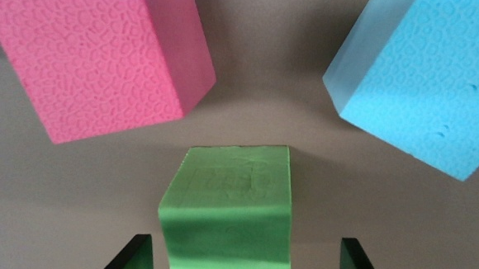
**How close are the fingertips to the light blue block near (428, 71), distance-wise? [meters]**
0.119m in a straight line.

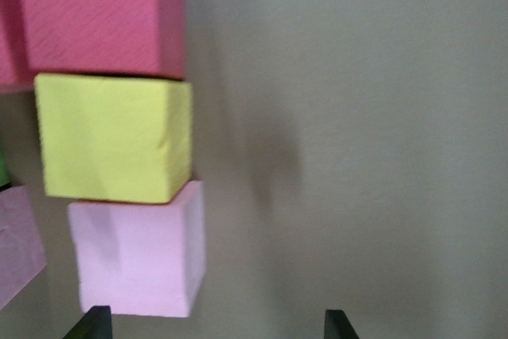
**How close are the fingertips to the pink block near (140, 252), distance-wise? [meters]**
0.056m in a straight line.

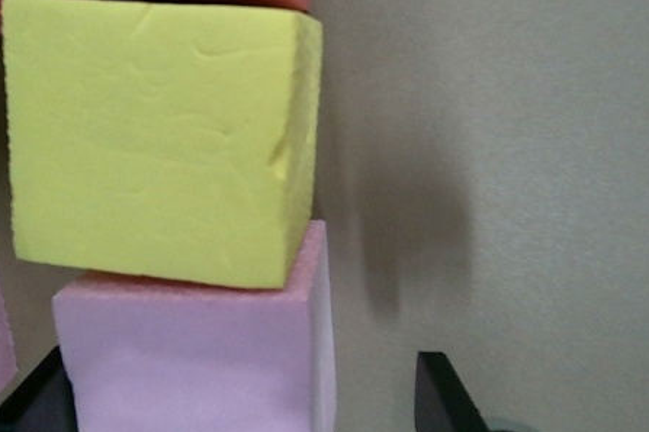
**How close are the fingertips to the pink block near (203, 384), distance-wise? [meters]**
0.041m in a straight line.

